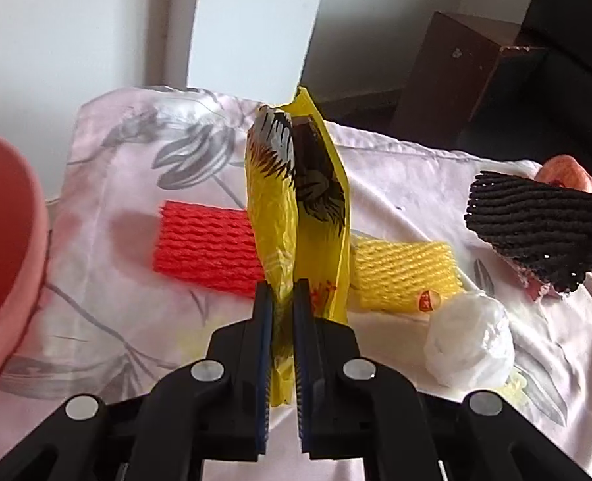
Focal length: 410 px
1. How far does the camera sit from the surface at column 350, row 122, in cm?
139.8 centimetres.
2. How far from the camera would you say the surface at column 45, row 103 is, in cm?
60.4 centimetres.
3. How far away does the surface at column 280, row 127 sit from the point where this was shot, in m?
0.127 metres.
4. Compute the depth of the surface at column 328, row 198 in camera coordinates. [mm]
130 millimetres.
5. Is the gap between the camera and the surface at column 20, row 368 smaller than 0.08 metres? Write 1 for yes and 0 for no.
0
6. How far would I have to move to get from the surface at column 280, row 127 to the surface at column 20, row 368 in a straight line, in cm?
17.5 centimetres.
